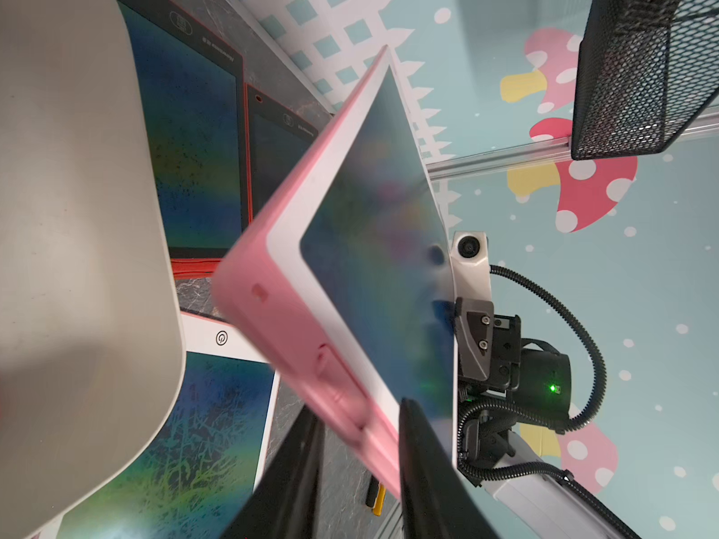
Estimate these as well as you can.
1. Looking at this photo, what's the depth of the surface at <375, 119>?
5.5 in
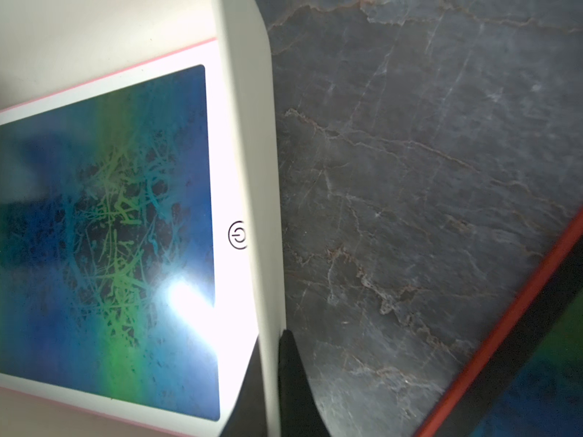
2. Looking at this photo, what's the depth of the power symbol located at <237, 234>?
4.9 in
